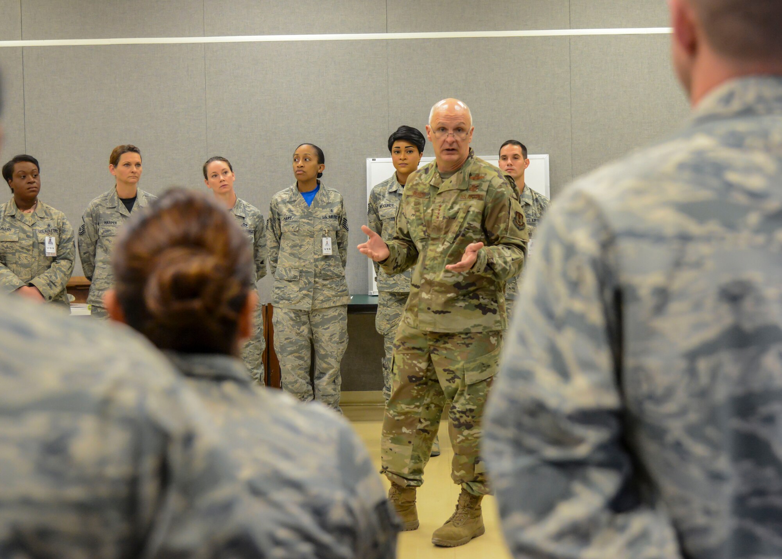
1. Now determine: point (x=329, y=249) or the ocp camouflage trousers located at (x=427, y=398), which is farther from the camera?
Point (x=329, y=249).
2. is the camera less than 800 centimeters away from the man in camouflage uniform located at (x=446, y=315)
Yes.
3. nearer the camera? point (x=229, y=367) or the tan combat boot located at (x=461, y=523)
Point (x=229, y=367).
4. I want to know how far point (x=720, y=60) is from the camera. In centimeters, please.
226.7 centimeters.
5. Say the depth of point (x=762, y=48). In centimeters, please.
225.3 centimeters.
